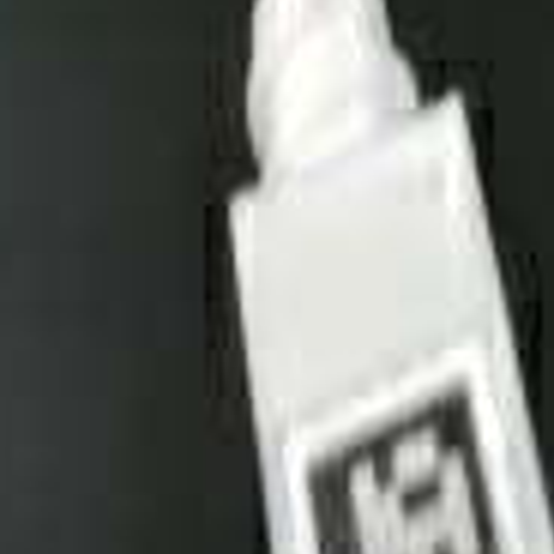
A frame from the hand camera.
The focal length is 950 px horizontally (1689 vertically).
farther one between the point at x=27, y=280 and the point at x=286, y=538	the point at x=27, y=280
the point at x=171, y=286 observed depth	15.3 cm
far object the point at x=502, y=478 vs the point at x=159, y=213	the point at x=159, y=213
